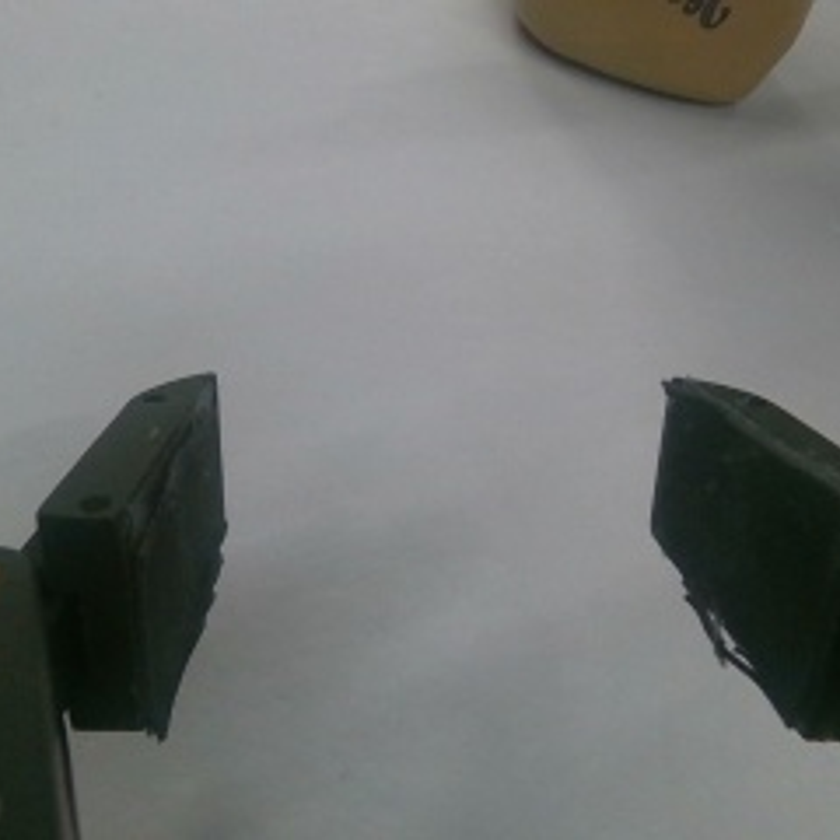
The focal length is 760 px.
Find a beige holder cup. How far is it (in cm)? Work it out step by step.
Pixel: (691, 47)
Edge pixels: (551, 52), (785, 52)
Size in pixels = 785 - 551 = 234 px
Physical size ≈ 6.3 cm
Depth = focal length · physical size / size in pixels = 760 · 6.3 / 234 = 20.5 cm
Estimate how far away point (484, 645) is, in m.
0.122
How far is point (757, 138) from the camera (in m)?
0.218
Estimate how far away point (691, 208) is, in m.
0.194
